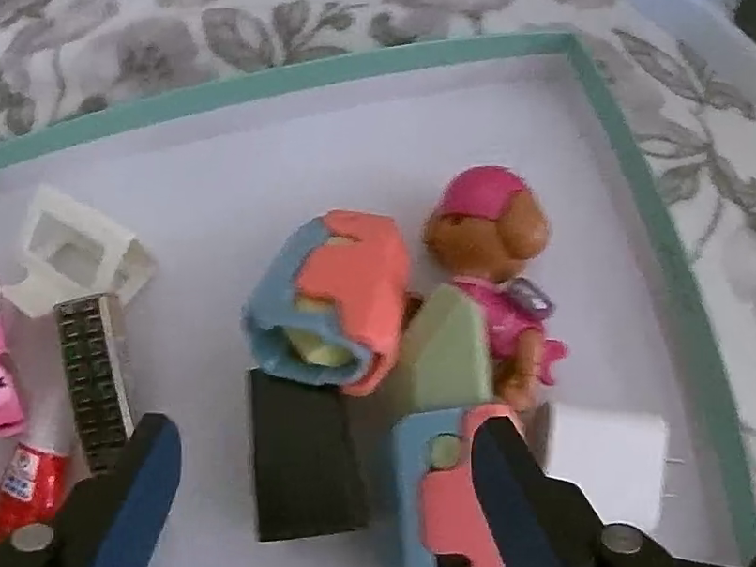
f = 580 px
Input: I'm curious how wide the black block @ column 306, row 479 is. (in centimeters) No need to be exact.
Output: 3 centimeters
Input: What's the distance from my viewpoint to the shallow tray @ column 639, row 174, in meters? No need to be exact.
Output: 0.19 meters
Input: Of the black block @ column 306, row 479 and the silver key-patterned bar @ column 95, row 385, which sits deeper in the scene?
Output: The silver key-patterned bar
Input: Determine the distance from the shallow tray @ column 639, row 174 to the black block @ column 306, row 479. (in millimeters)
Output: 163 millimeters
